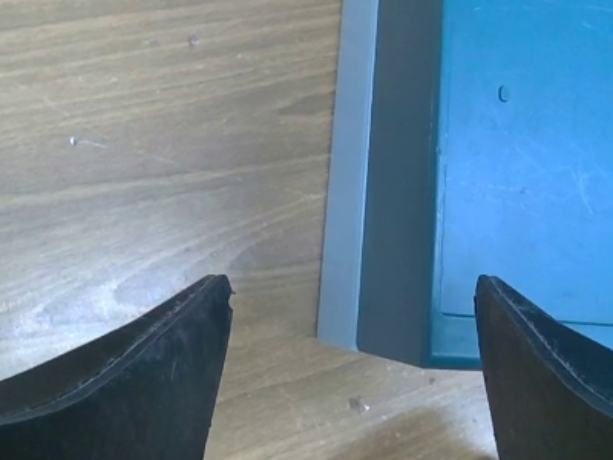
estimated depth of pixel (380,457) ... 0.32 meters.
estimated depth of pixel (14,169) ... 0.31 meters.
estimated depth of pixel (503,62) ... 0.18 meters.
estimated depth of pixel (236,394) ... 0.31 meters.
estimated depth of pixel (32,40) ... 0.32 meters.
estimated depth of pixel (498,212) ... 0.18 meters.
